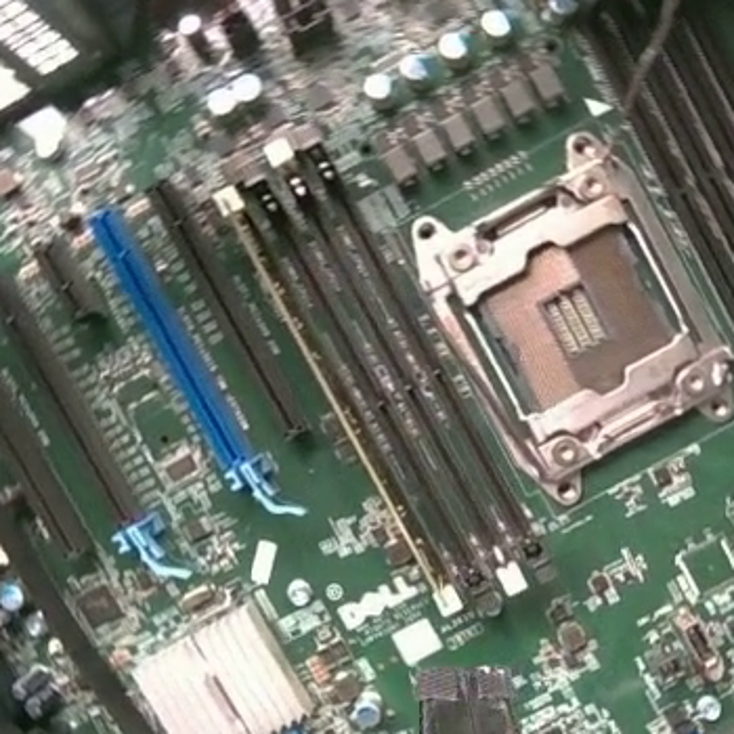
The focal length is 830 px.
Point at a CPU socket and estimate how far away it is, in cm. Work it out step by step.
Pixel: (571, 311)
Edges: (511, 201), (638, 436)
Size in pixels = sqrt((638 - 511)^2 + (436 - 201)^2) = 267 px
Real size: about 8.3 cm
Depth = focal length * real size / size in pixels = 830 * 8.3 / 267 = 25.8 cm
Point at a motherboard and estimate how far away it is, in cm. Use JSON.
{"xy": [416, 326], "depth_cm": 25.9}
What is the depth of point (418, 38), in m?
0.26
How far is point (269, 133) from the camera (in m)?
0.26
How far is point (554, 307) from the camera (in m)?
0.26
